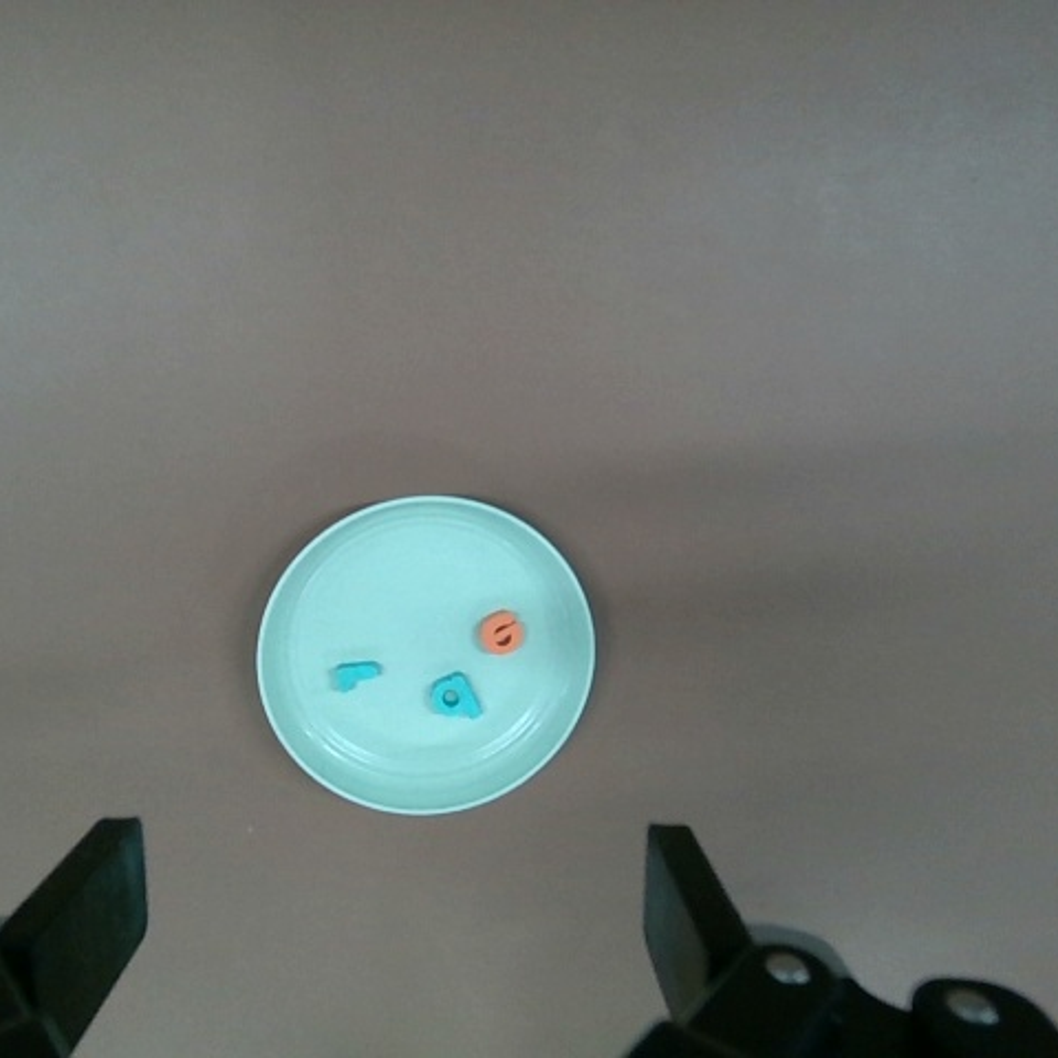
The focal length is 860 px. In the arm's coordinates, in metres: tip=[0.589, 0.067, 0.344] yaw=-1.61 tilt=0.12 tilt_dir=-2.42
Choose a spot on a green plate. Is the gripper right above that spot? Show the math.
Green plate: at (411, 565)
Going straight down, the gripper lands at: (386, 520)
Gap right in the image: about 0.013 m
Gap up in the image: about -0.029 m
Image right, in the arm's axes = (cos(yaw), sin(yaw)) = (cos(-1.61), sin(-1.61)) = (-0.039, -0.999)
Image up, in the arm's axes = (-sin(yaw), cos(yaw)) = (0.999, -0.039)
Move = gap right * image right + gap up * image up = 0.013 * (-0.039, -0.999) + (-0.029) * (0.999, -0.039) = (-0.029, -0.012) m
New position = tip + move = (0.589, 0.067) + (-0.029, -0.012) = (0.560, 0.055) m
Distance to move = sqrt((-0.029)^2 + (-0.012)^2) = 0.031 m
Lined up (within 0.02 m)? 0.031 >= 0.02, so no
